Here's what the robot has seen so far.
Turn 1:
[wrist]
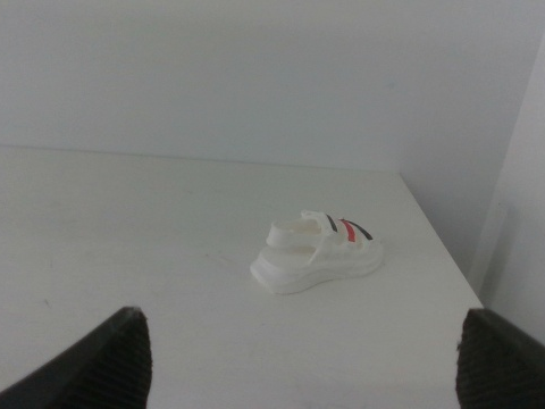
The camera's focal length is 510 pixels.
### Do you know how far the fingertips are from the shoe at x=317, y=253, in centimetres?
29.1

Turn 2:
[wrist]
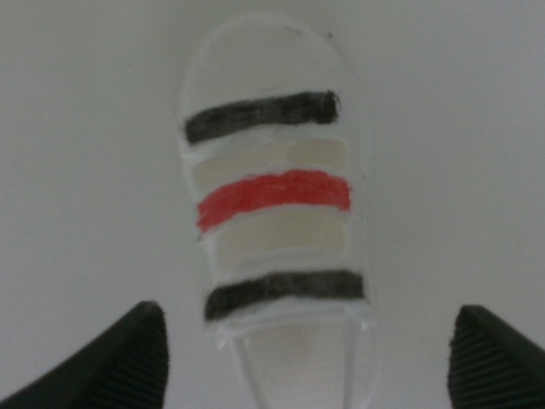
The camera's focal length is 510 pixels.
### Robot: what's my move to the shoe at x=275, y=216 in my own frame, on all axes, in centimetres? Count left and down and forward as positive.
0.7, -1.4, 4.6

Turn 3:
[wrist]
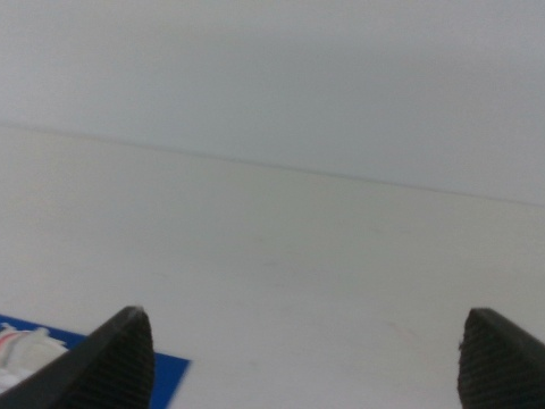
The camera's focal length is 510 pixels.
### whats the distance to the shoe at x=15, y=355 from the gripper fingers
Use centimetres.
33.2

